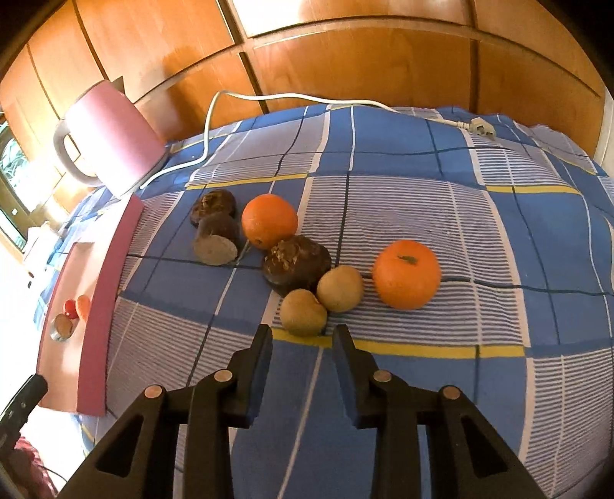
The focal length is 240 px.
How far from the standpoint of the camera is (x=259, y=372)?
3.38 inches

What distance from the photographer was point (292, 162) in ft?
0.801

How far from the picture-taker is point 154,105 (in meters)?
0.375

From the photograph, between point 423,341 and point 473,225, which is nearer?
point 423,341

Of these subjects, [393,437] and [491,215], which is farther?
[491,215]

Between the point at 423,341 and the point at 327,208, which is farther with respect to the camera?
the point at 327,208

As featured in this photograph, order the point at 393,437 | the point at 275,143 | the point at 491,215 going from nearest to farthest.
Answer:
the point at 393,437, the point at 491,215, the point at 275,143

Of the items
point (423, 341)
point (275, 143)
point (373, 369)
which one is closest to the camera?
point (373, 369)

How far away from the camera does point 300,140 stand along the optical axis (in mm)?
272

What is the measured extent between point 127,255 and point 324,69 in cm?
40.4

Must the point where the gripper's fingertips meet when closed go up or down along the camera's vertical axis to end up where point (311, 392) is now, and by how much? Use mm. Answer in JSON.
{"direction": "down", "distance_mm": 30}

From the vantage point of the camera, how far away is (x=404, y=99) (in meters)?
0.294

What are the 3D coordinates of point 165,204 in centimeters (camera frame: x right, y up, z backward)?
(-17.9, 8.3, -26.7)

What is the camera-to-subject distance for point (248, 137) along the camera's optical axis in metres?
0.320

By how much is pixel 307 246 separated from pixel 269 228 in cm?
3.0

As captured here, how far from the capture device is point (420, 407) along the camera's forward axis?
0.202ft

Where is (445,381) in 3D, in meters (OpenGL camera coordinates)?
(0.077, -0.061, -0.099)

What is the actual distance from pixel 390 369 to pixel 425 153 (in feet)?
0.700

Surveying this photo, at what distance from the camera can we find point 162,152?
359 mm

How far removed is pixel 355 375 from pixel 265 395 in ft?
0.217

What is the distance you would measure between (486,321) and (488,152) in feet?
0.577

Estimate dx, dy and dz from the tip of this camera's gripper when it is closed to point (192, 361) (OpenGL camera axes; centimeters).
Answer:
(-7.5, -2.7, -1.0)

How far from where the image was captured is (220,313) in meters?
0.158

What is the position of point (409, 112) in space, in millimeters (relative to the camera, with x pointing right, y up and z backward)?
(163, 235, -273)

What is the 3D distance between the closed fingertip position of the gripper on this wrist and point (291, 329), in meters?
0.009

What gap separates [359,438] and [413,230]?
14.2cm

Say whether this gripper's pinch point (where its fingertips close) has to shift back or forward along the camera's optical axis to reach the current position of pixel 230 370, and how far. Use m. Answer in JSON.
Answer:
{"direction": "back", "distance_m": 0.049}
